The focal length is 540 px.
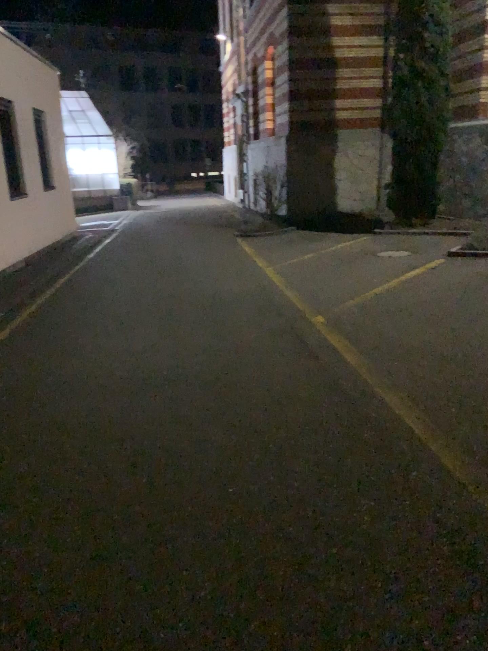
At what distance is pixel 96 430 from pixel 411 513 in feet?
6.22

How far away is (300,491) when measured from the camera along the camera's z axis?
8.41 ft

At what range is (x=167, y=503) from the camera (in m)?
2.53

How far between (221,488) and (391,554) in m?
0.87

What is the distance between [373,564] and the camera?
2066 mm

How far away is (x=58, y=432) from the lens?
3275 mm

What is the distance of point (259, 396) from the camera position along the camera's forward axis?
3617 mm

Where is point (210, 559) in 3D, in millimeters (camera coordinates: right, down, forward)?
(-128, 965, 2158)

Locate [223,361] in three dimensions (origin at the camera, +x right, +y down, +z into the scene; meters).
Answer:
(-0.15, 0.34, 4.29)

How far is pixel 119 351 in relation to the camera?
4664 mm

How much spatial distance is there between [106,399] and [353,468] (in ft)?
5.97

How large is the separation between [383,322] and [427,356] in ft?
2.77

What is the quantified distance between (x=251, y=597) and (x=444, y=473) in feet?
3.75

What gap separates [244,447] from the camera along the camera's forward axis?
9.82ft

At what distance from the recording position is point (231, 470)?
278 cm

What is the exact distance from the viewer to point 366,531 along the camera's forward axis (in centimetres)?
225

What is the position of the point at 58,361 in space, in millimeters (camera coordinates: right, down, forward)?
(-1544, 358, 4512)
